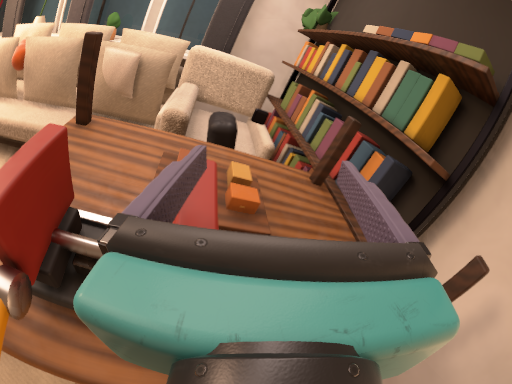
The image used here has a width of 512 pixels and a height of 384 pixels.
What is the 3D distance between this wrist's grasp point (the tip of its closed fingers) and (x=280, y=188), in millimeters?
572

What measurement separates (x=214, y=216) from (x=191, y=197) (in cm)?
3.3

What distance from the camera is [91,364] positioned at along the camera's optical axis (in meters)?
0.188

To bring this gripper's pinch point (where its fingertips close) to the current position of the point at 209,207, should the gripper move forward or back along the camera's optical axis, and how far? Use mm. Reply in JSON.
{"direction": "forward", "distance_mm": 20}

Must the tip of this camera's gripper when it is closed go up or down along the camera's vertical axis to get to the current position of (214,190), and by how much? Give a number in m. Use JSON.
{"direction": "down", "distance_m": 0.025}

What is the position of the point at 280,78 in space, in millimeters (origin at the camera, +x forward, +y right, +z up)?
(2524, 310, 1434)

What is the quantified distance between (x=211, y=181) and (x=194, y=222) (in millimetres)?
72

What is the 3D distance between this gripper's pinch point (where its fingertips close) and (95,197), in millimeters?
443

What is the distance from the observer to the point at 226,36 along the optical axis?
74.83 inches

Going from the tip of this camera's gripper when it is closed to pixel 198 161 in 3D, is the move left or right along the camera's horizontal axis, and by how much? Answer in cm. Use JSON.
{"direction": "left", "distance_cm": 6.5}

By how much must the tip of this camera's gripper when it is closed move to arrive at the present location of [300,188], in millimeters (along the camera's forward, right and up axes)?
(629, 154, -13)

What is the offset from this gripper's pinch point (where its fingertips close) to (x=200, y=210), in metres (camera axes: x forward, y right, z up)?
(0.012, -0.073, -0.045)

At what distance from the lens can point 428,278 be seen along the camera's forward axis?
6.1cm

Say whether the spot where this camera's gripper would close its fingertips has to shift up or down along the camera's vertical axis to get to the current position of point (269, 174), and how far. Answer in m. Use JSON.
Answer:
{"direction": "up", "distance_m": 0.038}

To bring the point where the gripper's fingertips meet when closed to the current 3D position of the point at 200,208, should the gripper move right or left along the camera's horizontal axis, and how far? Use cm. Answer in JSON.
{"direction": "left", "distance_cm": 7.4}

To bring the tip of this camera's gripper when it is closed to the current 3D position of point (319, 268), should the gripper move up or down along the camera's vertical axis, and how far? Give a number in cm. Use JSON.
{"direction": "down", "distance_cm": 5.2}

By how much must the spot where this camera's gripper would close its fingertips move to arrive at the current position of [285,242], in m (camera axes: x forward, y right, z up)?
(-0.129, -0.006, -0.045)

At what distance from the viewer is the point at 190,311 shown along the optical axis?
49mm

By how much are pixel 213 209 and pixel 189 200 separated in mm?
27

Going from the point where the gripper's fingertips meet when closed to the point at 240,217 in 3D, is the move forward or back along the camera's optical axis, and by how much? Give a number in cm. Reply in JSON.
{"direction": "forward", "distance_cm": 35.3}
